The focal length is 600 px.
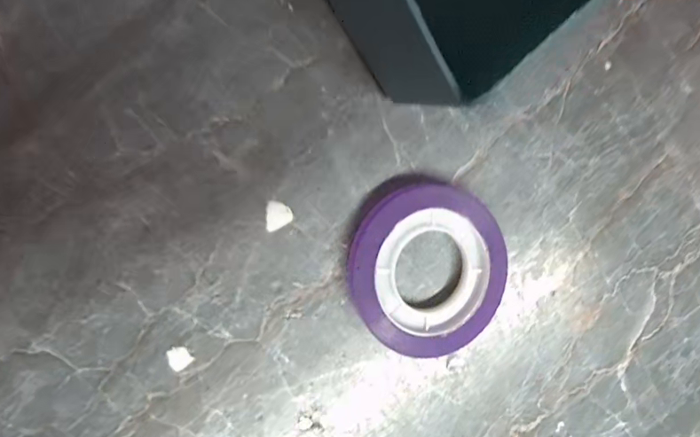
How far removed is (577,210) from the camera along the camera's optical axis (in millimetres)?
209

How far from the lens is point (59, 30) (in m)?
0.170

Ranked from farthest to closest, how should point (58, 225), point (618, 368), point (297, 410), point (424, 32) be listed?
point (618, 368) > point (297, 410) > point (58, 225) > point (424, 32)

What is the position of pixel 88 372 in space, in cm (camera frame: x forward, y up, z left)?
(18.2, -4.1, 7.2)

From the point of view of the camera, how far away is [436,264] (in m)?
0.199

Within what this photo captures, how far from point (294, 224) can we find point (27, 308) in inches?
2.91

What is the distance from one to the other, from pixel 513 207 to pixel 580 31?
0.063 meters

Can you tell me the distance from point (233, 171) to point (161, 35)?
4.0 cm

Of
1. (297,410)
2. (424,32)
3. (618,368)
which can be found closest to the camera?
(424,32)

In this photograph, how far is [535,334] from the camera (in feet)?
0.692

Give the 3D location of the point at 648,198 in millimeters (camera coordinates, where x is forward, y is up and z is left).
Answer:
(215, 7, -114)

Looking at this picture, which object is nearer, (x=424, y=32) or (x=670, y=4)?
(x=424, y=32)

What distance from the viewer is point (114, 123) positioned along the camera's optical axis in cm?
17.5

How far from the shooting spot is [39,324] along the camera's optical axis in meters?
0.178

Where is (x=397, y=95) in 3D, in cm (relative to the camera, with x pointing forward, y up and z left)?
(17.5, 3.4, -1.5)

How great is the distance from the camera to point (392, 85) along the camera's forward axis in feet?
0.571

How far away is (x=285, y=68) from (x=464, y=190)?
69 mm

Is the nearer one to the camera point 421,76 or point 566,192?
point 421,76

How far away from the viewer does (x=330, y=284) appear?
193 millimetres

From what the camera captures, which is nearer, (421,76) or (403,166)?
(421,76)

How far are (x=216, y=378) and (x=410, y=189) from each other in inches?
3.15

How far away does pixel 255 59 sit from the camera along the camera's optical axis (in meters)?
0.180

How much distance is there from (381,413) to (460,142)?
8.9cm
